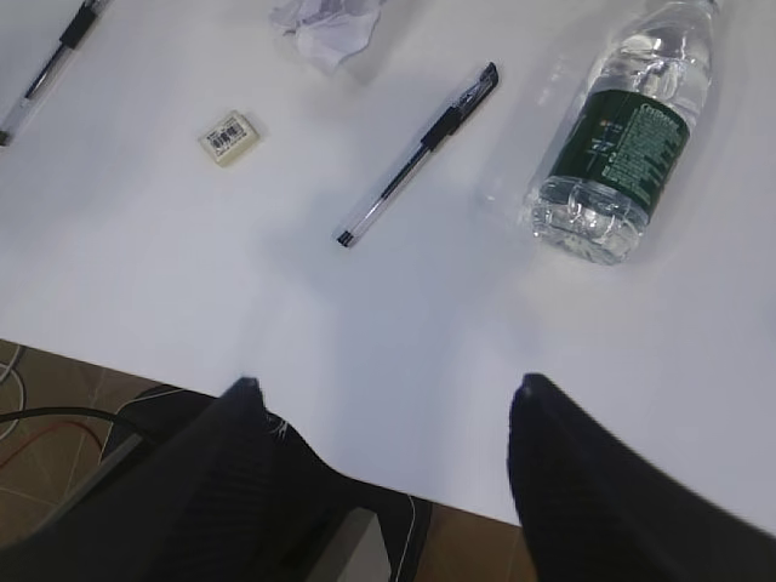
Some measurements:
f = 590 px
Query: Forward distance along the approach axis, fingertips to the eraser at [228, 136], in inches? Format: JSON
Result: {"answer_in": 11.5}
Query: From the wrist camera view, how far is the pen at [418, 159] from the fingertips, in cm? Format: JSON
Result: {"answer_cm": 27.6}
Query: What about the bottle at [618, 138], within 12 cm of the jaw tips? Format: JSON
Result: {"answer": false}
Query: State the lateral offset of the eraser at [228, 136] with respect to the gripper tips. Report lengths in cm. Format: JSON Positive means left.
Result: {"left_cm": 9.6}
